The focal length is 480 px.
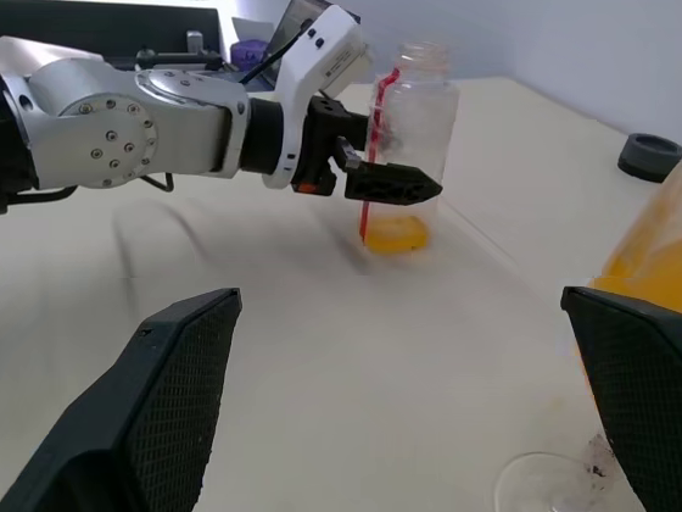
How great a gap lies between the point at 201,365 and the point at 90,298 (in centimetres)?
29.2

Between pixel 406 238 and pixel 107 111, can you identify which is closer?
pixel 107 111

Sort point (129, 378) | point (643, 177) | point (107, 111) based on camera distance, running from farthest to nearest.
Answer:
point (643, 177)
point (107, 111)
point (129, 378)

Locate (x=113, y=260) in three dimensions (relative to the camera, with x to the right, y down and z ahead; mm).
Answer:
(-169, 3, 365)

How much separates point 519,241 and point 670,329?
0.38 m

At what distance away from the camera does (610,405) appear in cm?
8.5

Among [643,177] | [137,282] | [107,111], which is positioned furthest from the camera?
[643,177]

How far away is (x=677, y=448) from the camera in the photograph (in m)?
0.07

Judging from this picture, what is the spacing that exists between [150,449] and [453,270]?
0.34 meters

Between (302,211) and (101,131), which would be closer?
(101,131)

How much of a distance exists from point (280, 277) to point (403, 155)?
12.5 cm

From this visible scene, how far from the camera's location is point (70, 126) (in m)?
0.25

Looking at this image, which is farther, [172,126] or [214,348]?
[172,126]

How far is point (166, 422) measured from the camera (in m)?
0.07

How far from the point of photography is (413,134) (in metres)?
0.32

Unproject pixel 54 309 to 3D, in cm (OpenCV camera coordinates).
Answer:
(-19.0, 3.5, 32.3)

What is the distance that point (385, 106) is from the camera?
31.2 cm

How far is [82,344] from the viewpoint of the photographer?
300 mm

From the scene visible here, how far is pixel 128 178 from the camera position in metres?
0.28

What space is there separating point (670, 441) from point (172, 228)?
1.264 ft

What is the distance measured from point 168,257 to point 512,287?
26.7cm

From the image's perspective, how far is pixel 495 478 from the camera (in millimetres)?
245

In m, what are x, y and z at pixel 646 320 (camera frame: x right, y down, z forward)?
(0.049, 0.010, 0.076)
